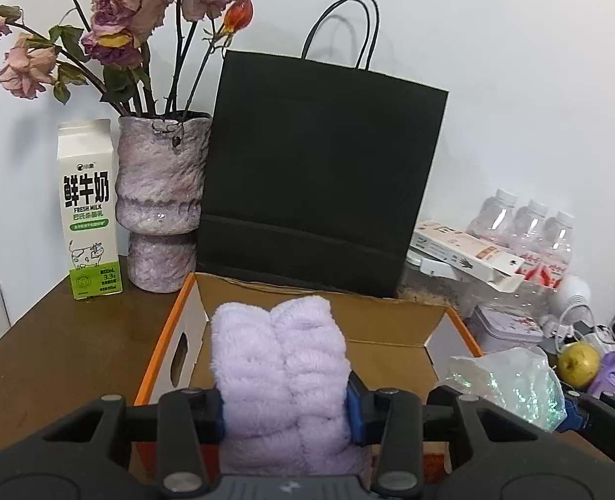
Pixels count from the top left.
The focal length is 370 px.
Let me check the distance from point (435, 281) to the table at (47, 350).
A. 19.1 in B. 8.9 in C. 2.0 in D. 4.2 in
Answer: A
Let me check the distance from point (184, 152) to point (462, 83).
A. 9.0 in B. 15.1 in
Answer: B
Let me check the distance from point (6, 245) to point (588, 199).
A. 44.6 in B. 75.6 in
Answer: A
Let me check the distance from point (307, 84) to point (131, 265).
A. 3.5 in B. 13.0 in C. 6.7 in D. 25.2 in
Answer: B
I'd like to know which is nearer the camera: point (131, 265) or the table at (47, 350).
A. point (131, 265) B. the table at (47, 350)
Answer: B
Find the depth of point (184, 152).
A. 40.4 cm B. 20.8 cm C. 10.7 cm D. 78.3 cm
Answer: A
